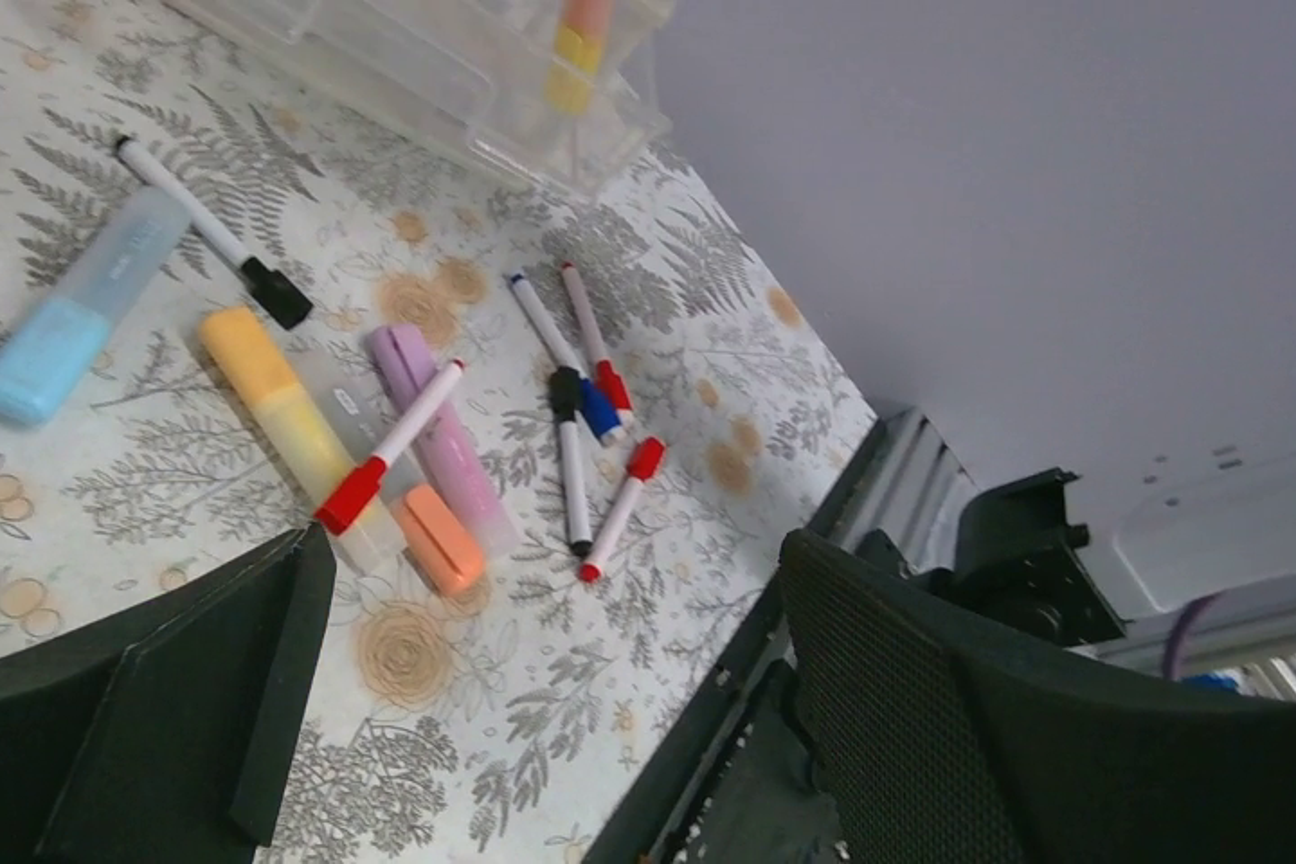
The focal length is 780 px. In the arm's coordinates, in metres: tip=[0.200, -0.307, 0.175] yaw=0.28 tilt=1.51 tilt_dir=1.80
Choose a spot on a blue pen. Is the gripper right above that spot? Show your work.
Blue pen: at (26, 382)
Spot straight below the gripper: (260, 727)
Gap right in the picture: about -0.102 m
Gap up in the picture: about 0.086 m
Picture right, in the arm's axes = (cos(yaw), sin(yaw)) = (cos(0.28), sin(0.28)) = (0.961, 0.276)
Picture up, in the arm's axes = (-sin(yaw), cos(yaw)) = (-0.276, 0.961)
Move = gap right * picture right + gap up * picture up = -0.102 * (0.961, 0.276) + 0.086 * (-0.276, 0.961) = (-0.122, 0.054) m
Target = tip + move = (0.200, -0.307) + (-0.122, 0.054) = (0.078, -0.253) m
Distance to move = sqrt((-0.122)^2 + 0.054^2) = 0.133 m
Lined up (within 0.02 m)? 0.133 >= 0.02, so no
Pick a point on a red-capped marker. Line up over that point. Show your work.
Red-capped marker: at (645, 463)
Spot straight below the gripper: (260, 727)
Gap right in the picture: about 0.171 m
Gap up in the picture: about 0.166 m
Picture right, in the arm's axes = (cos(yaw), sin(yaw)) = (cos(0.28), sin(0.28)) = (0.961, 0.276)
Picture up, in the arm's axes = (-sin(yaw), cos(yaw)) = (-0.276, 0.961)
Move = gap right * picture right + gap up * picture up = 0.171 * (0.961, 0.276) + 0.166 * (-0.276, 0.961) = (0.119, 0.207) m
Target = tip + move = (0.200, -0.307) + (0.119, 0.207) = (0.319, -0.100) m
Distance to move = sqrt(0.119^2 + 0.207^2) = 0.239 m
Already lined up (within 0.02 m)? 0.239 >= 0.02, so no
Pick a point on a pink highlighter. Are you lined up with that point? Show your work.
Pink highlighter: at (402, 351)
Spot straight below the gripper: (260, 727)
Gap right in the picture: about 0.020 m
Gap up in the picture: about 0.164 m
Picture right, in the arm's axes = (cos(yaw), sin(yaw)) = (cos(0.28), sin(0.28)) = (0.961, 0.276)
Picture up, in the arm's axes = (-sin(yaw), cos(yaw)) = (-0.276, 0.961)
Move = gap right * picture right + gap up * picture up = 0.020 * (0.961, 0.276) + 0.164 * (-0.276, 0.961) = (-0.026, 0.163) m
Target = tip + move = (0.200, -0.307) + (-0.026, 0.163) = (0.174, -0.144) m
Distance to move = sqrt((-0.026)^2 + 0.163^2) = 0.165 m
Lined up (within 0.02 m)? 0.165 >= 0.02, so no
